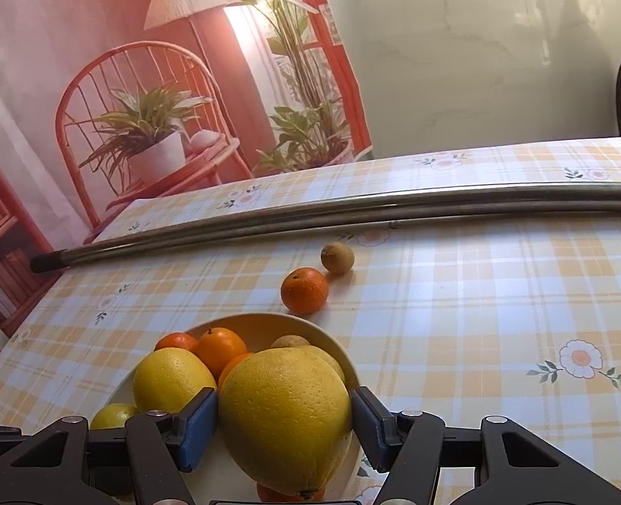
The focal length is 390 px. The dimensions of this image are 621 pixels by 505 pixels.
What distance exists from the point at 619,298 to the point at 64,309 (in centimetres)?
61.9

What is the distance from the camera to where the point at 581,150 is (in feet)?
1.30

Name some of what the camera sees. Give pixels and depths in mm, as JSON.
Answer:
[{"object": "metal pole", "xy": [356, 211], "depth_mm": 378}, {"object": "checked counter", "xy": [486, 306], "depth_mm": 258}]

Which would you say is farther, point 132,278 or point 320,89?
point 320,89

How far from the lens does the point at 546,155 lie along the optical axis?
1.335 feet

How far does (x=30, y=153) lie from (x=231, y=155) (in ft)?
1.65

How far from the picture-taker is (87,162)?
2.381 ft

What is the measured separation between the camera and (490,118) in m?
1.28

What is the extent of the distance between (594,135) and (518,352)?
1450mm

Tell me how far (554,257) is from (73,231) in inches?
33.48

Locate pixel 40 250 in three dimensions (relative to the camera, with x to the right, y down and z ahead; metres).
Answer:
(-0.570, -0.022, 0.683)

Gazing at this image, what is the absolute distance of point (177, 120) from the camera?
0.85m

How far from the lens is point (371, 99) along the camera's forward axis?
4.383 feet

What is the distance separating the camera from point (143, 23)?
721mm

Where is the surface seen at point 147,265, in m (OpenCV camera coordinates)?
(-0.208, 0.013, 0.469)

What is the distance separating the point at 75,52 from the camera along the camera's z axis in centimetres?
63.9

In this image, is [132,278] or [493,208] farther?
[132,278]

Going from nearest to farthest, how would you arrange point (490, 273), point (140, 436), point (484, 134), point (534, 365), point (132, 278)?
point (140, 436) < point (534, 365) < point (490, 273) < point (132, 278) < point (484, 134)
